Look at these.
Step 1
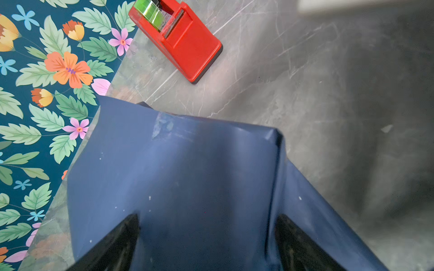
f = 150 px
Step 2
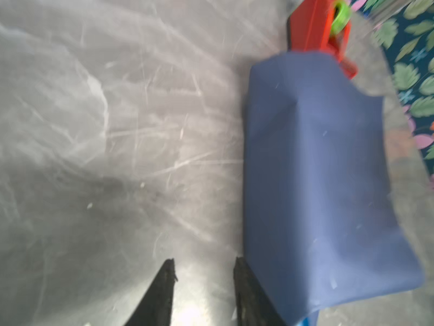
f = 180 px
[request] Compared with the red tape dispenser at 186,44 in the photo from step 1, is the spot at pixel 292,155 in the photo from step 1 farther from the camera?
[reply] No
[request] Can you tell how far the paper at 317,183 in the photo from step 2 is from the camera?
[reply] About 139 mm.
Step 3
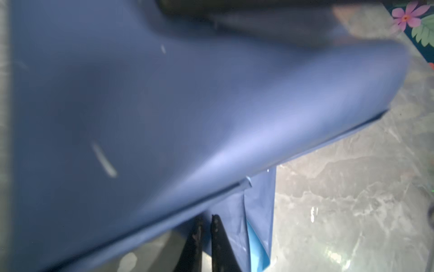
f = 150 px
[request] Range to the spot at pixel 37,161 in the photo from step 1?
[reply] I'd say 380 mm.
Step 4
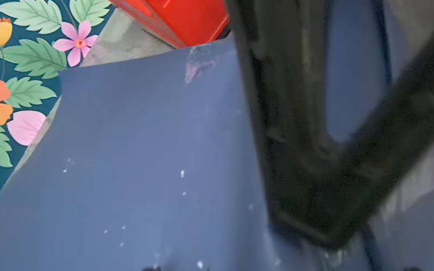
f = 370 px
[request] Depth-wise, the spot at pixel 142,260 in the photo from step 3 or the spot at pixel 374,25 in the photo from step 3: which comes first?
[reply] Pretty sure it's the spot at pixel 142,260 in the photo from step 3.
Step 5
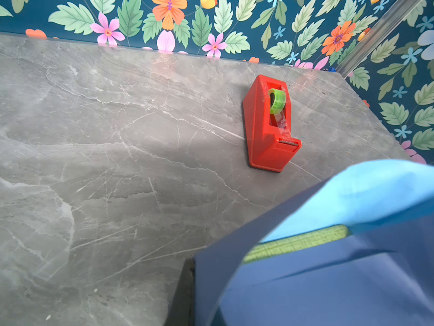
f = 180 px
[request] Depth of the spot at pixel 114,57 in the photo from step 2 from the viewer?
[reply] 167 mm or so.
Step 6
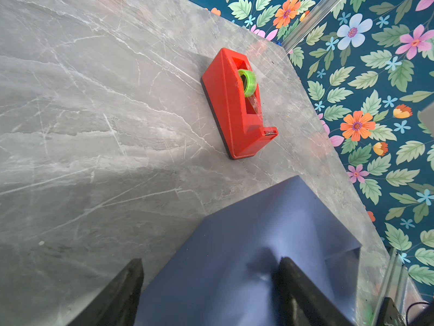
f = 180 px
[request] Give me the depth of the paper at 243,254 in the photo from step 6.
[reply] The paper at 243,254 in the photo from step 6 sits about 95 mm away.
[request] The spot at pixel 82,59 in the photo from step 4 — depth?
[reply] The depth is 566 mm.
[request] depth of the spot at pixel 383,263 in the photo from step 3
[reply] Depth: 147 mm.
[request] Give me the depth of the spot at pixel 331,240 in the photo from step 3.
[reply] Roughly 136 mm.
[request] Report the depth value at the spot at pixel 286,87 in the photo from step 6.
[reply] 555 mm from the camera.
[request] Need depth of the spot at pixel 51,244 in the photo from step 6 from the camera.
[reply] 141 mm.
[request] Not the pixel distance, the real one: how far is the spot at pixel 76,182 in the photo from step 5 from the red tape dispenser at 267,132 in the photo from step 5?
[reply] ~280 mm
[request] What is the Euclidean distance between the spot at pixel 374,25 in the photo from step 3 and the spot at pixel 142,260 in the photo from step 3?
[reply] Roughly 519 mm in a straight line.
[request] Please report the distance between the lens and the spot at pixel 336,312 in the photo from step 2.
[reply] 228 mm.
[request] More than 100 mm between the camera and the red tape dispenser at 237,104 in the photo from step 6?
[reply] Yes
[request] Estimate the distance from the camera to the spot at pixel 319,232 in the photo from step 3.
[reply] Looks like 135 mm.
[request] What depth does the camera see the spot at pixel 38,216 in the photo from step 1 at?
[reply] That's 426 mm.
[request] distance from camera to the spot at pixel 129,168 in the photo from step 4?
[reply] That's 159 mm.
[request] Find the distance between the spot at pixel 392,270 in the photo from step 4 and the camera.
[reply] Estimated at 91 mm.
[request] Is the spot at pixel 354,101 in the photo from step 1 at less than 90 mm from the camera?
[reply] No
